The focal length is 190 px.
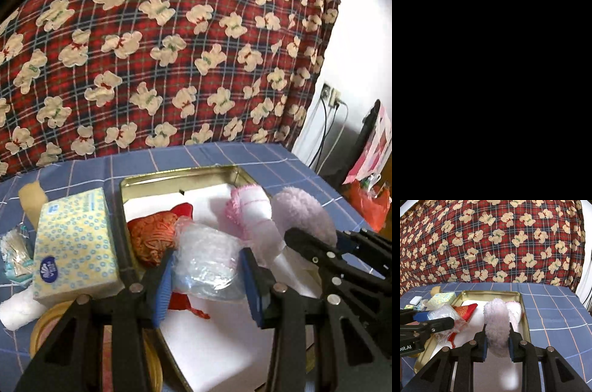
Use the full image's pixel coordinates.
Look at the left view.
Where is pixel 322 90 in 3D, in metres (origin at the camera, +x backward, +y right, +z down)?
(-0.520, 0.495, -0.439)

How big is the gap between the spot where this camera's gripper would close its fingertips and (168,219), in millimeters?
79

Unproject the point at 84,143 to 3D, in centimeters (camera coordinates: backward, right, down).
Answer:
(-34.6, -24.8, -11.9)

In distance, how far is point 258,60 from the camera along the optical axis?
1.174 ft

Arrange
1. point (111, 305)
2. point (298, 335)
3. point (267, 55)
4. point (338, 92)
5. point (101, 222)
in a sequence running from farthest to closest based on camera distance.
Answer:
point (338, 92) → point (267, 55) → point (101, 222) → point (111, 305) → point (298, 335)

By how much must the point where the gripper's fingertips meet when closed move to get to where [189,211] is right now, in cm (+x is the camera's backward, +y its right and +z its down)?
(-7.8, -1.7, -2.5)

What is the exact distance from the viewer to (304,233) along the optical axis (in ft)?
0.416

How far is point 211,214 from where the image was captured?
0.886 feet

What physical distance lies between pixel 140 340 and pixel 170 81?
0.424 m

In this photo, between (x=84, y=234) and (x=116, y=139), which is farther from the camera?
(x=116, y=139)

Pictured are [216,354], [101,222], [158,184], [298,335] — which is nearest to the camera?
[298,335]

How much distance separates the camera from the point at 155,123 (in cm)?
39.8

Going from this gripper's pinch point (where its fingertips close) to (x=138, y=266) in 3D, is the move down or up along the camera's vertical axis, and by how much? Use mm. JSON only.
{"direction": "down", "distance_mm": 23}

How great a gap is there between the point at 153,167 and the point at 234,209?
0.659ft

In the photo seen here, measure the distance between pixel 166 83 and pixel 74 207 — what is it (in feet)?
1.029

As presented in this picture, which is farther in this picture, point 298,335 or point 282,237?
point 282,237

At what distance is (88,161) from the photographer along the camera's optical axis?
354 millimetres

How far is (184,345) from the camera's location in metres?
0.129

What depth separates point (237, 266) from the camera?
4.04 inches

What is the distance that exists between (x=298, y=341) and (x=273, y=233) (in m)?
0.170

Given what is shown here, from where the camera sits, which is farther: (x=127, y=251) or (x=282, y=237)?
(x=127, y=251)

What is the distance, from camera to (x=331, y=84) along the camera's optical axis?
50.9 cm

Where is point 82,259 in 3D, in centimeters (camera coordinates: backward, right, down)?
(-13.4, -10.3, 5.4)

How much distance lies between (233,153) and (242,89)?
6.97 inches

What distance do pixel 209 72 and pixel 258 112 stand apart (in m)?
0.199

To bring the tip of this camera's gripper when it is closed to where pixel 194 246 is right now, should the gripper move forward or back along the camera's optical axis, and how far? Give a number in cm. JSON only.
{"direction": "back", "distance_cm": 1.9}

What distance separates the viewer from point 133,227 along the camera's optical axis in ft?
0.637
